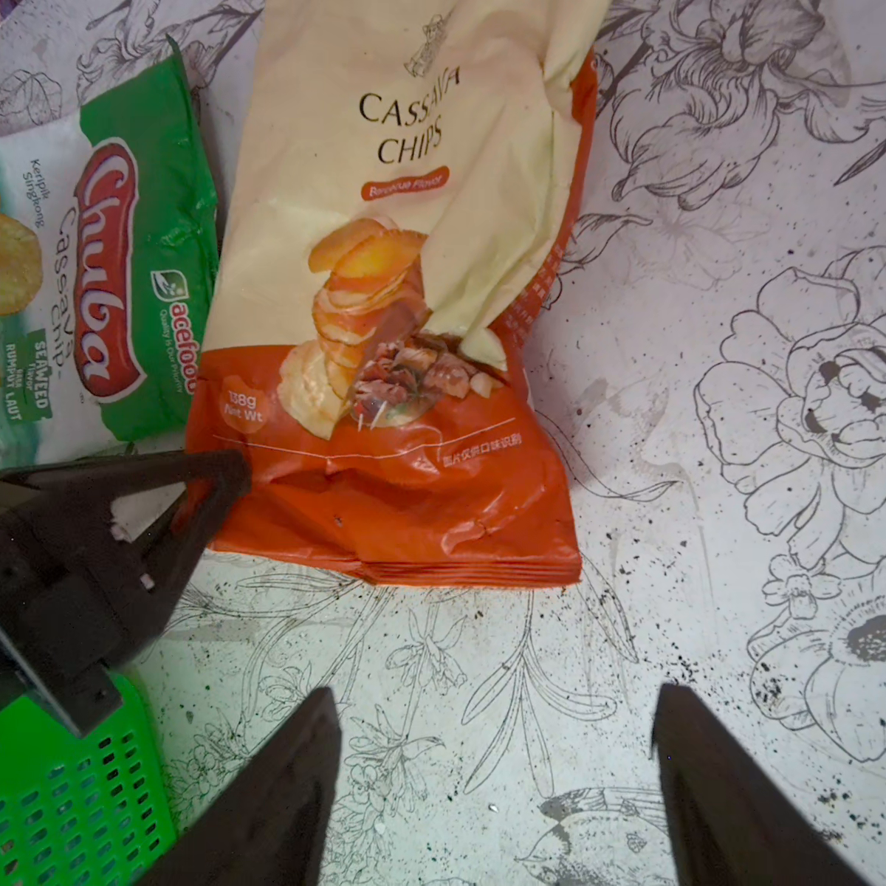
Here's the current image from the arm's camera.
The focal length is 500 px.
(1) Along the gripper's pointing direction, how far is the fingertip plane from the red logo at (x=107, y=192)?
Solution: ~0.234 m
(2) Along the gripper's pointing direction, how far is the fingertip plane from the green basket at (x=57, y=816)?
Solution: ~0.060 m
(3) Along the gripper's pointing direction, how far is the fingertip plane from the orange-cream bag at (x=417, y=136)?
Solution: ~0.161 m
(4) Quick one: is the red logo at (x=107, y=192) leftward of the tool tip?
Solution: Yes
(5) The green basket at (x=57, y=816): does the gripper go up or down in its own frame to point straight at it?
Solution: Down
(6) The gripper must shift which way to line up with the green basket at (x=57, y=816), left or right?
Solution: Left
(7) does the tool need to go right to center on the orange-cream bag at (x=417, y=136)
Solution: No
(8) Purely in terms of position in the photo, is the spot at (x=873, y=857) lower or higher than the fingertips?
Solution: Lower
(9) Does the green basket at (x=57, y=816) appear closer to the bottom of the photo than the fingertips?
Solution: Yes
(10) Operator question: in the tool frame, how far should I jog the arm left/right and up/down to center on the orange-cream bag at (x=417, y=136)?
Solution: Left: 0.035 m, up: 0.098 m
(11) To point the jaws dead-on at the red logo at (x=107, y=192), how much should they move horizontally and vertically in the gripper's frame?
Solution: Left: 0.218 m, up: 0.077 m
